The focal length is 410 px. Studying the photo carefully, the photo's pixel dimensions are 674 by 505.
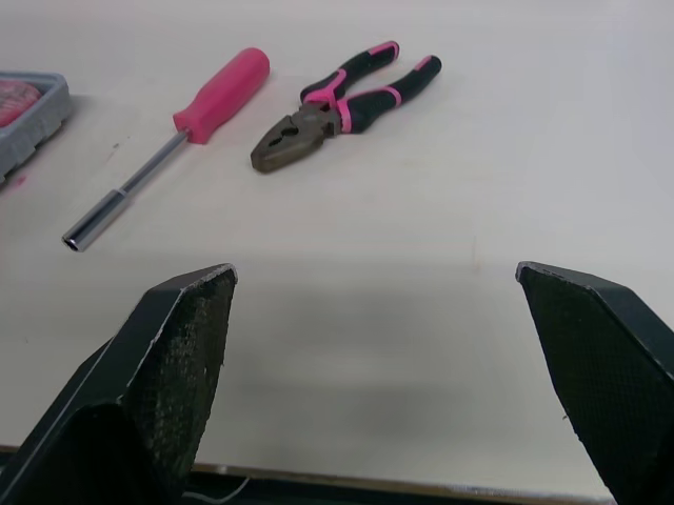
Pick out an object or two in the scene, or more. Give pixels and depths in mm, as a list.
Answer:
- pliers (342, 105): 240 mm

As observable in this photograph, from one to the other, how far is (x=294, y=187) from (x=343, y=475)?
131mm

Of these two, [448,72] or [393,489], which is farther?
[448,72]

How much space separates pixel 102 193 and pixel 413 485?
19.1 cm

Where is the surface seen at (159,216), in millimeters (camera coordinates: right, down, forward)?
(-84, -17, 193)

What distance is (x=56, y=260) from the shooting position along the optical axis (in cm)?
17.5

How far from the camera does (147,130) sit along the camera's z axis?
0.239 meters

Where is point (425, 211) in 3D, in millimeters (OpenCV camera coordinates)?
(40, -19, 193)

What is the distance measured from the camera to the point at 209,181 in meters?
0.210

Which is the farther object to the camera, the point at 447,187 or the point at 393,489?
the point at 447,187

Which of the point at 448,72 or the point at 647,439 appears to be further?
the point at 448,72

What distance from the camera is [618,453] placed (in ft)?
0.219

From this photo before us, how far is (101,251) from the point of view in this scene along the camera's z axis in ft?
0.586

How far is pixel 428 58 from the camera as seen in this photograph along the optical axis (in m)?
0.275

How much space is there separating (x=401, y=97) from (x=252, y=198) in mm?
116

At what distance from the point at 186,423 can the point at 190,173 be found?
0.553 ft

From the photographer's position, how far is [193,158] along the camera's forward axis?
223 mm

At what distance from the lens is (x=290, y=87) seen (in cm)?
26.8
